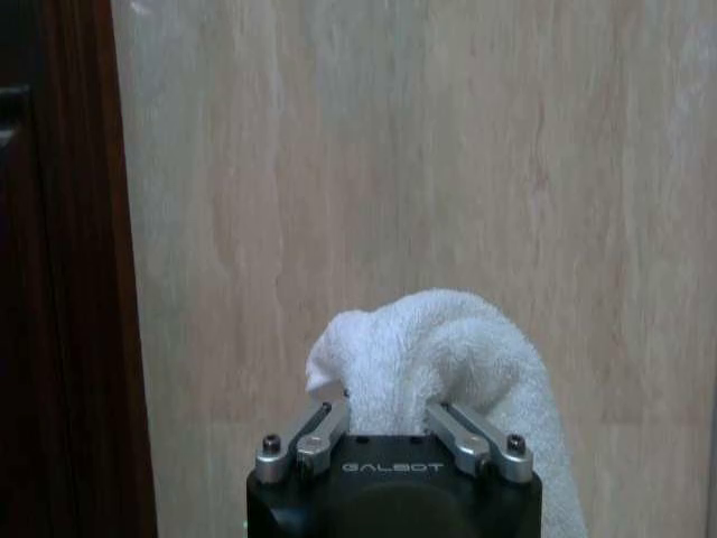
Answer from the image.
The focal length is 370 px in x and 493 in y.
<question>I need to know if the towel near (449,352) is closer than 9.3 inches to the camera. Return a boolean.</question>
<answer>True</answer>
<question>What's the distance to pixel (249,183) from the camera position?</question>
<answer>30.3 centimetres.</answer>
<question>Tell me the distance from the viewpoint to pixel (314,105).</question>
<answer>30.8 centimetres.</answer>
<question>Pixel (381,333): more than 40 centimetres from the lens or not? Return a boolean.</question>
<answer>False</answer>
